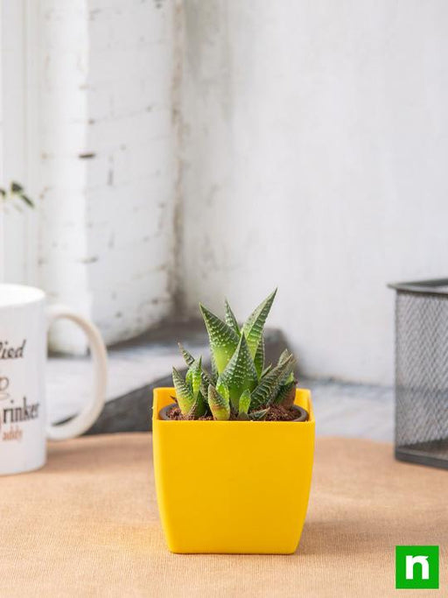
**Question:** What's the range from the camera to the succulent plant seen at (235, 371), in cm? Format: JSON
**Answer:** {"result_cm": 90.7}

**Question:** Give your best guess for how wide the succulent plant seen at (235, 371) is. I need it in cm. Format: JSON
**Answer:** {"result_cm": 7.5}

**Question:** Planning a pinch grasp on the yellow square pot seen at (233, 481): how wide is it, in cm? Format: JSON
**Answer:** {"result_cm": 8.9}

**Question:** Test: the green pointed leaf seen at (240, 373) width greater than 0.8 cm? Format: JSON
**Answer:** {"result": true}

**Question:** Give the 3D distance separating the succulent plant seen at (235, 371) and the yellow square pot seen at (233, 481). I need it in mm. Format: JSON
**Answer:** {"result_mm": 64}

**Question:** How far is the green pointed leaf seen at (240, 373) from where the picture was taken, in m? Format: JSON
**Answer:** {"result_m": 0.908}

